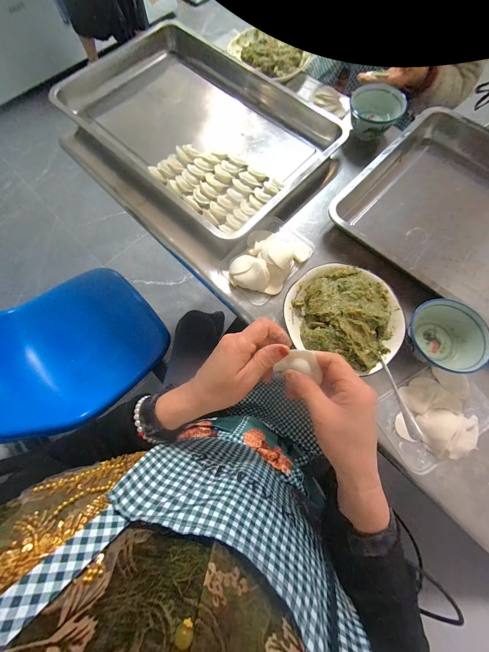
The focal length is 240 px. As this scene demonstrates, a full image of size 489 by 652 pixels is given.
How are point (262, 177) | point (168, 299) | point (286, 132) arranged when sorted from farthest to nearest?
1. point (168, 299)
2. point (286, 132)
3. point (262, 177)

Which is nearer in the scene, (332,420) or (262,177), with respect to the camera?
(332,420)

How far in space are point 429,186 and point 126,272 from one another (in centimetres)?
134.9

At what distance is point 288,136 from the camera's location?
599 millimetres

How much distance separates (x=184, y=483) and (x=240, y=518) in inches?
2.57

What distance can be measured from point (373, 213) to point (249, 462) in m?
0.54

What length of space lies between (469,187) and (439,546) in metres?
0.73

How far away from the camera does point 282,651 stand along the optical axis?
0.16 meters

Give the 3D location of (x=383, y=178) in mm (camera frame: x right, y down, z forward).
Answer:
(311, -330, 540)

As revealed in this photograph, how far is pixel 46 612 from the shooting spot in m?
0.14

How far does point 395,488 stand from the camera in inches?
20.12

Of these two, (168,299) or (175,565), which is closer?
(175,565)

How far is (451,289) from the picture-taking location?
0.47 meters

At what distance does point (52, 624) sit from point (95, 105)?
3.130 ft

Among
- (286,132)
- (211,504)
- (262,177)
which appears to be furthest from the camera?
(286,132)

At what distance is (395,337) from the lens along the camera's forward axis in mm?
400

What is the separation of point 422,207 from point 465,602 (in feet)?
2.33

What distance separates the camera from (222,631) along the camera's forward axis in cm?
14.3

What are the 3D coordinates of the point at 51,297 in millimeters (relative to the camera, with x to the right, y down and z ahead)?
(-634, -93, 791)

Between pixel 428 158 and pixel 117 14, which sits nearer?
pixel 428 158

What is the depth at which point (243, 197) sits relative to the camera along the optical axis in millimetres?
511

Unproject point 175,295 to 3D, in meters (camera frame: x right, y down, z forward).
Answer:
(-0.374, -0.167, 1.301)

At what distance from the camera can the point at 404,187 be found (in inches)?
21.08
